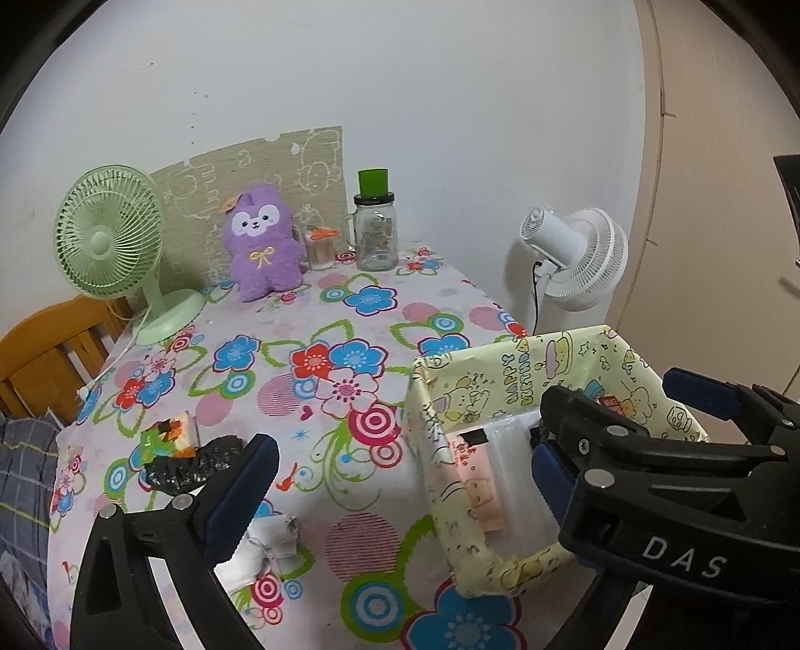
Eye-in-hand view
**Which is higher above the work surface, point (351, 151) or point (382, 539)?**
Point (351, 151) is higher.

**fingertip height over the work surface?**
The tips are 130mm up.

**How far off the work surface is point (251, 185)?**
Its height is 187mm.

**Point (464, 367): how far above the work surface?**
Its height is 89mm.

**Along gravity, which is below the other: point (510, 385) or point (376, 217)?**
It's point (510, 385).

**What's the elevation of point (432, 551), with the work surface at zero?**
It's 0mm up.

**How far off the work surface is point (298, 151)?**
It's 238mm up.

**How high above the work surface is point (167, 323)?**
Its height is 19mm.

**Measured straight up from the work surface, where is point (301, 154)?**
It's 230mm up.

